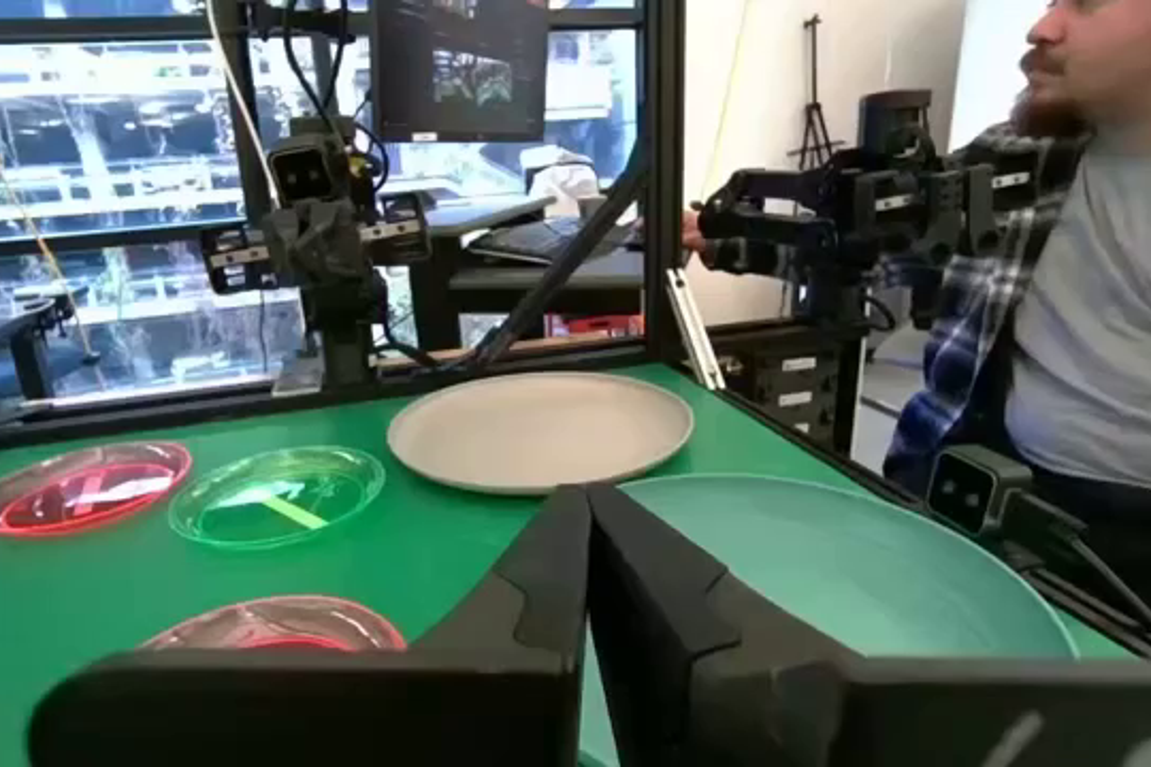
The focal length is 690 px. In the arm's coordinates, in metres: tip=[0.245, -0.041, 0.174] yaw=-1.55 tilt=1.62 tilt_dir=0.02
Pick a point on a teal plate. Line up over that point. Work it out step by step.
Teal plate: pixel (900, 589)
Spot straight below the gripper: below the picture
Error right in the picture: about 0.189 m
Error up in the picture: about 0.225 m
Picture right, in the arm's axes = (cos(yaw), sin(yaw)) = (cos(-1.55), sin(-1.55)) = (0.021, -1.000)
Picture up, in the arm's axes = (-sin(yaw), cos(yaw)) = (1.000, 0.021)
Move = error right * picture right + error up * picture up = 0.189 * (0.021, -1.000) + 0.225 * (1.000, 0.021) = (0.229, -0.184) m
Target = tip + move = (0.245, -0.041) + (0.229, -0.184) = (0.474, -0.225) m
Distance to move = sqrt(0.229^2 + (-0.184)^2) = 0.294 m
Lined up before moving (within 0.02 m)? 0.294 >= 0.02, so no
